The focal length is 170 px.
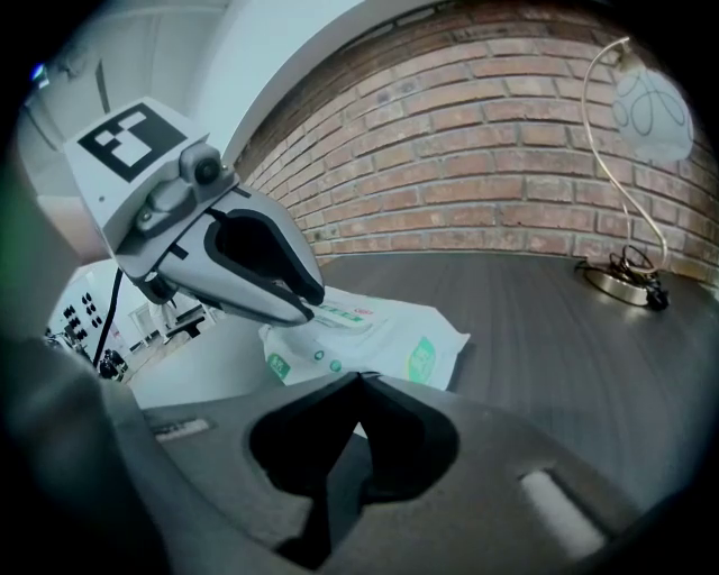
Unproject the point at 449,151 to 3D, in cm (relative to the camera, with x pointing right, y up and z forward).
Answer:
(20.7, 32.0, 30.4)

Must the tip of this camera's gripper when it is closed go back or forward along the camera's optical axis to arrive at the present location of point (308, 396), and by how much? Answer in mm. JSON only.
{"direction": "back", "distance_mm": 38}

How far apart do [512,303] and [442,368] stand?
0.528 ft

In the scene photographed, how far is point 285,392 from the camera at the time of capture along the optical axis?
7.1 centimetres

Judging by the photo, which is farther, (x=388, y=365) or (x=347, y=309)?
(x=347, y=309)

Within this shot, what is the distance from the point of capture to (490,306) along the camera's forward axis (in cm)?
18.9

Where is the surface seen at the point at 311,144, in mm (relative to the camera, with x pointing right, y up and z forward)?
(-178, 519, 490)

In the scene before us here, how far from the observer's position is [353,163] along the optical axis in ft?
1.479

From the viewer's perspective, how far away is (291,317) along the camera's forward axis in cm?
10.3

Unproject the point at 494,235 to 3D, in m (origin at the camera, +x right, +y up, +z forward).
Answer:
(0.319, 0.126, 0.333)

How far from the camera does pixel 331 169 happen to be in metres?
0.499

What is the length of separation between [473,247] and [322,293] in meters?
0.414

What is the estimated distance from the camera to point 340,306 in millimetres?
174

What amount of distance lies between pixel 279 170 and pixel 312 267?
805 mm

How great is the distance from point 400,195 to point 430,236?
139 millimetres

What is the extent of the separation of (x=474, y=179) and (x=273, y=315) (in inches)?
18.14

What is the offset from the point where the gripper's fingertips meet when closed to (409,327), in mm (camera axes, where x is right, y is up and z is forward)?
(46, 21, 25)

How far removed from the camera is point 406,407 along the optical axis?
2.52 inches

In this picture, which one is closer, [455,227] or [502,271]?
[502,271]

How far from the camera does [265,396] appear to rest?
2.48 inches

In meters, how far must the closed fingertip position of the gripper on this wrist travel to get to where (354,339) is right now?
0.032

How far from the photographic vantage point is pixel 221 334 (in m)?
0.278

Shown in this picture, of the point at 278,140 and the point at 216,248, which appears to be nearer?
the point at 216,248

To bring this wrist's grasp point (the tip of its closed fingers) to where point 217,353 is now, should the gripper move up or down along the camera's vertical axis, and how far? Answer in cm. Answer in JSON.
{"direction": "down", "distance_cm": 5.7}

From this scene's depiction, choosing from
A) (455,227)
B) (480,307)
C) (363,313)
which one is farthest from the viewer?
(455,227)

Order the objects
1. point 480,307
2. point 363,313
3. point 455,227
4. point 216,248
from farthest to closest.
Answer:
point 455,227, point 480,307, point 363,313, point 216,248

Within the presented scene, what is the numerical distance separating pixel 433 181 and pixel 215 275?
46.3 centimetres
